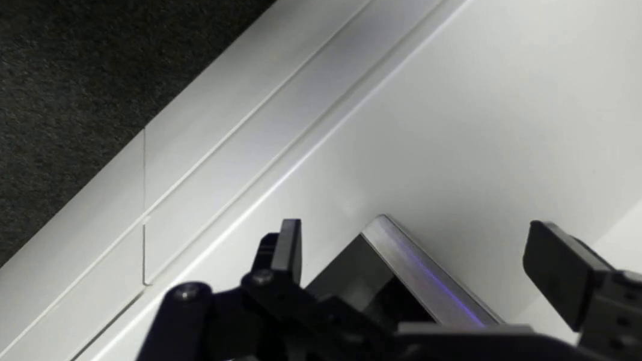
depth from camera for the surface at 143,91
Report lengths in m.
roughly 1.217 m
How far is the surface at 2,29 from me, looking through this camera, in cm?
roughly 105.4 cm
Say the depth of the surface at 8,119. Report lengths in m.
roughly 1.127 m
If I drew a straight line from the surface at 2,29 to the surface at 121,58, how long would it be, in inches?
roughly 9.7 in
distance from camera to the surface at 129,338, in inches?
roughly 20.6 in
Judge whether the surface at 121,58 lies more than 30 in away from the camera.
yes
